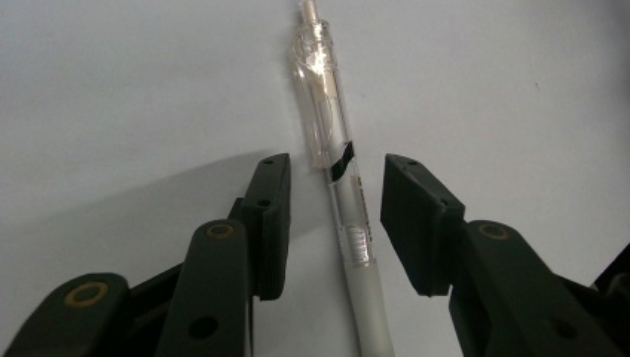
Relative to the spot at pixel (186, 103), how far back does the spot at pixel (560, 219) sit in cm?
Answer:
8.3
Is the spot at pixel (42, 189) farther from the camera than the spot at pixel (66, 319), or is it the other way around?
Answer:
spot at pixel (42, 189)
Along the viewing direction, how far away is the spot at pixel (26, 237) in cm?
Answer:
8.3
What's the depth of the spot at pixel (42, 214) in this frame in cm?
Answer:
8.5
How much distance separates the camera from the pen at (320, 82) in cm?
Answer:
10.2
